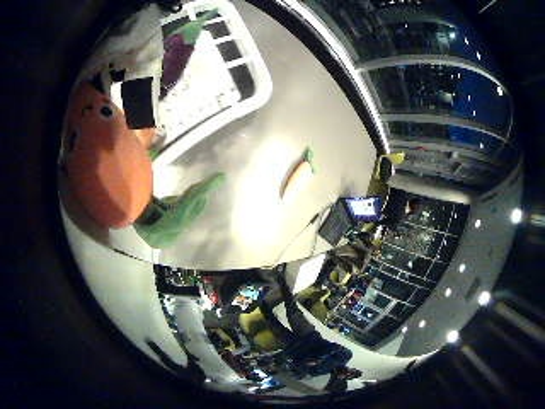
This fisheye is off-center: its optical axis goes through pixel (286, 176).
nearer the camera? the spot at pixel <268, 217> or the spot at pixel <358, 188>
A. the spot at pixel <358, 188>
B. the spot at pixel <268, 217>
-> B. the spot at pixel <268, 217>
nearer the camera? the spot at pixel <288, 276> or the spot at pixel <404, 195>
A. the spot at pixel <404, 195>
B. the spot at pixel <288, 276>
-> A. the spot at pixel <404, 195>
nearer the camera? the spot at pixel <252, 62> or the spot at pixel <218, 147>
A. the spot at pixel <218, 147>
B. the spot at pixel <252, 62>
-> B. the spot at pixel <252, 62>
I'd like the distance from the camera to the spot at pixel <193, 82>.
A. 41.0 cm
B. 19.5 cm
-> B. 19.5 cm
